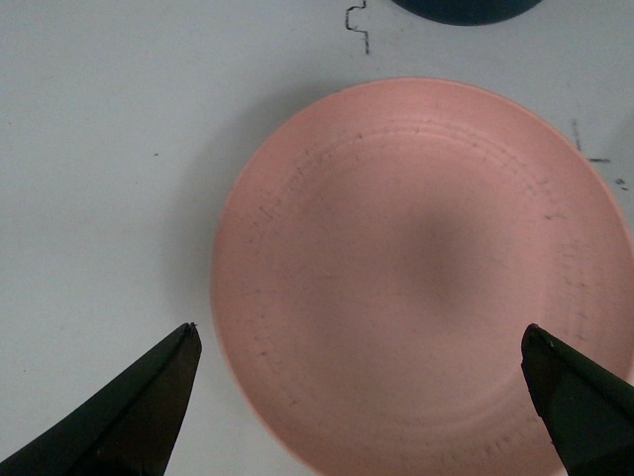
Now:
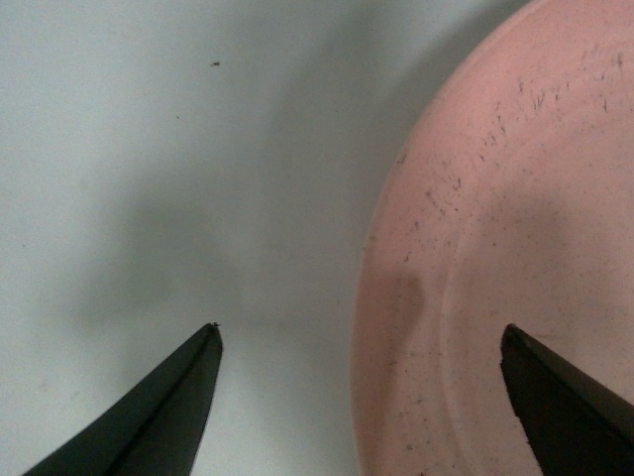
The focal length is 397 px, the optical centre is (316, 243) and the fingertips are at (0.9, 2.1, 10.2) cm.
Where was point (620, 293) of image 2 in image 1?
[372, 251]
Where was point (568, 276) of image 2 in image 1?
[341, 244]
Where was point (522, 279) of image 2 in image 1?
[317, 248]
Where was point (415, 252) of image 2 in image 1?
[254, 238]
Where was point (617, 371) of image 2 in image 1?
[370, 292]
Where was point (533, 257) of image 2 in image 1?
[322, 236]
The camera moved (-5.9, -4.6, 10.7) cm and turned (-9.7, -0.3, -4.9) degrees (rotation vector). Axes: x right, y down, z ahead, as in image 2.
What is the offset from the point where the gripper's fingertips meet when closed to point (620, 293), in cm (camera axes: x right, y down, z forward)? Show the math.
Same point in image 1: (372, 251)
Lens distortion: small
Without the rotation = (372, 251) rotated by (9.7, 0.3, 4.9) degrees = (377, 188)
Shift in x = 377 − 620 = -243 px
Pixels from centre = 377 − 316 = 61 px
Depth = (focal length × move right − pixels from centre × move ahead) ÷ shift = (397 × (-5.9) − 61 × 10.7) ÷ (-243) = (-2342.3 − 652.7) ÷ (-243) = -2995 ÷ (-243) = 12.3 cm
Right of the camera = (x − centre x) × depth ÷ focal length = (620 − 316) × 12.3 ÷ 397 = 9.4 cm
Down from the camera = (y − centre y) × depth ÷ focal length = (293 − 243) × 12.3 ÷ 397 = 1.5 cm
From the fingertips = (right, down, depth) − fingertips = (9.4, 1.5, 12.3) − (0.9, 2.1, 10.2) = (8.5, -0.6, 2.1) cm
Between the fingers? no
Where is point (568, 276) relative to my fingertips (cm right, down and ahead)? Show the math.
Same point in image 1: (341, 244)
Lens distortion: small
Without the rotation = (341, 244) rotated by (9.7, 0.3, 4.9) degrees = (346, 179)
Shift in x = 346 − 568 = -222 px
Pixels from centre = 346 − 316 = 30 px
Depth = (focal length × move right − pixels from centre × move ahead) ÷ shift = (397 × (-5.9) − 30 × 10.7) ÷ (-222) = (-2342.3 − 321) ÷ (-222) = -2663.3 ÷ (-222) = 12.0 cm
Right of the camera = (x − centre x) × depth ÷ focal length = (568 − 316) × 12.0 ÷ 397 = 7.6 cm
Down from the camera = (y − centre y) × depth ÷ focal length = (276 − 243) × 12.0 ÷ 397 = 1.0 cm
From the fingertips = (right, down, depth) − fingertips = (7.6, 1.0, 12.0) − (0.9, 2.1, 10.2) = (6.7, -1.1, 1.8) cm
Between the fingers? no
